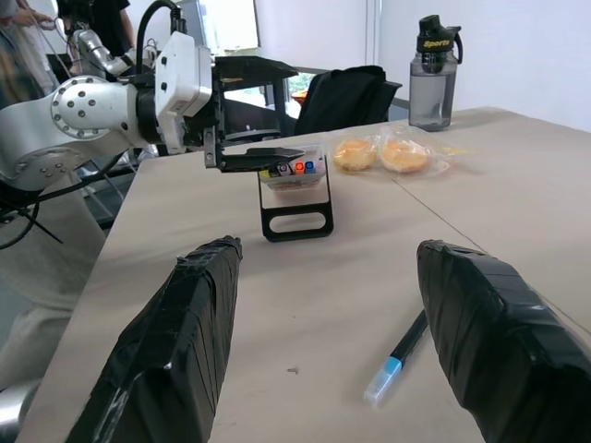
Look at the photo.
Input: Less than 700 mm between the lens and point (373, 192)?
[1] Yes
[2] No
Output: 1
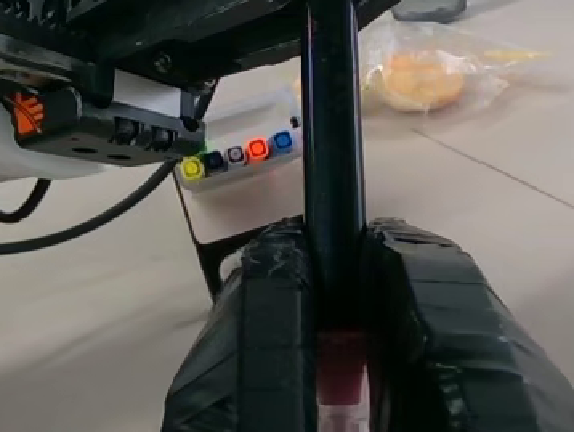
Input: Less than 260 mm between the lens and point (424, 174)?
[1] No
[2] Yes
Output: 1
